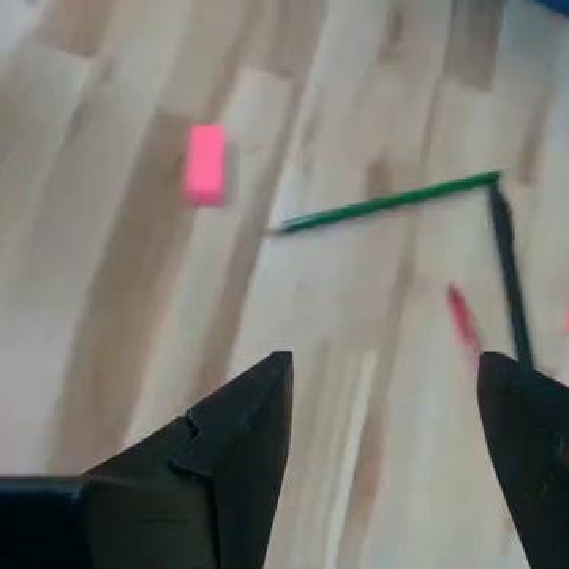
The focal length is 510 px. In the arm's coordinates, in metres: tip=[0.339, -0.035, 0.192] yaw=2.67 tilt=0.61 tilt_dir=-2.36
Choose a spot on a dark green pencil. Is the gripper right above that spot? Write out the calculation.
Dark green pencil: at (430, 192)
Going straight down, the gripper lands at: (294, 398)
Error right in the picture: about 0.090 m
Error up in the picture: about 0.138 m
Picture right, in the arm's axes = (cos(yaw), sin(yaw)) = (cos(2.67), sin(2.67)) = (-0.891, 0.454)
Picture up, in the arm's axes = (-sin(yaw), cos(yaw)) = (-0.454, -0.891)
Move = error right * picture right + error up * picture up = 0.090 * (-0.891, 0.454) + 0.138 * (-0.454, -0.891) = (-0.143, -0.082) m
New position = tip + move = (0.339, -0.035) + (-0.143, -0.082) = (0.196, -0.117) m
Distance to move = sqrt((-0.143)^2 + (-0.082)^2) = 0.165 m
Lined up (within 0.02 m)? 0.165 >= 0.02, so no
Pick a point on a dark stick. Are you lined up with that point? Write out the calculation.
Dark stick: at (500, 212)
Going straight down, the gripper lands at: (294, 398)
Error right in the picture: about 0.141 m
Error up in the picture: about 0.127 m
Picture right, in the arm's axes = (cos(yaw), sin(yaw)) = (cos(2.67), sin(2.67)) = (-0.891, 0.454)
Picture up, in the arm's axes = (-sin(yaw), cos(yaw)) = (-0.454, -0.891)
Move = error right * picture right + error up * picture up = 0.141 * (-0.891, 0.454) + 0.127 * (-0.454, -0.891) = (-0.183, -0.049) m
New position = tip + move = (0.339, -0.035) + (-0.183, -0.049) = (0.156, -0.084) m
Distance to move = sqrt((-0.183)^2 + (-0.049)^2) = 0.189 m
Lined up (within 0.02 m)? 0.189 >= 0.02, so no
